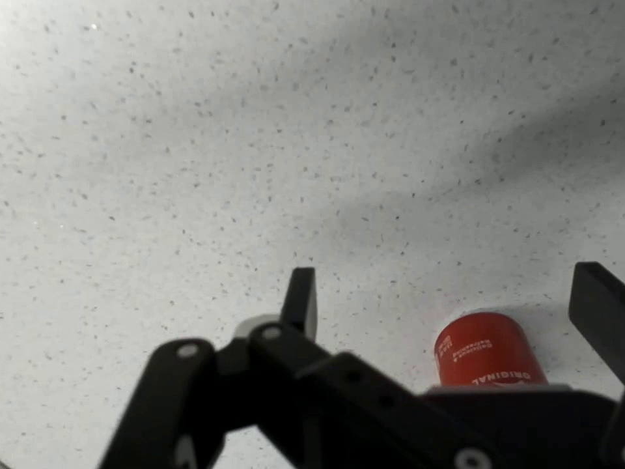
If I'm looking through this camera, how far away is the surface at x=465, y=134?

About 227 millimeters.

If I'm looking through this camera, how far away is the surface at x=334, y=271?

About 272 millimeters.

If I'm looking through this camera, how far away is the surface at x=526, y=441?

About 79 millimeters.

